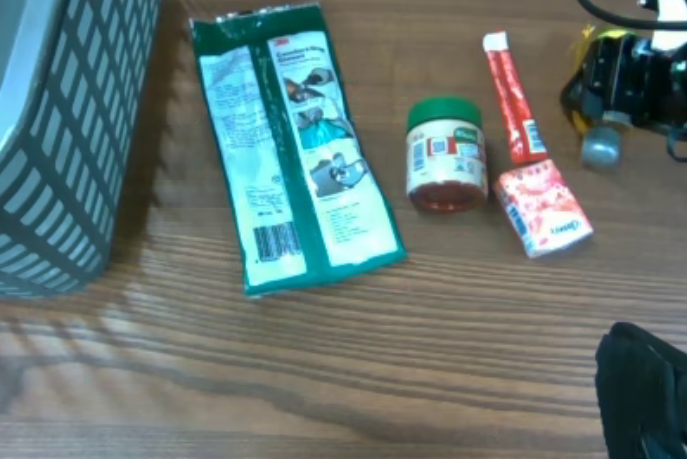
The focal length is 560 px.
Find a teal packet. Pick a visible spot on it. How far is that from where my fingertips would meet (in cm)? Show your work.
Where the fingertips would meet: pixel (300, 359), depth ≈ 9.5 cm
Teal packet: pixel (310, 208), depth ≈ 48.8 cm
Forward = object depth - fingertip depth = 48.8 - 9.5 = 39.3 cm
Right of the fingertips ≈ 0.5 cm
Down from the fingertips ≈ 0.8 cm
Straight-line distance = √(forward² + right² + down²) = √(39.3² + 0.5² + 0.8²) = 39.3 cm
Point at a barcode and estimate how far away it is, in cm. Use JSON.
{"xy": [276, 238], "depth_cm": 47.4}
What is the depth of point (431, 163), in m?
0.459
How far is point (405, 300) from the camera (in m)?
0.471
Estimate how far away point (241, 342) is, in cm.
45.3
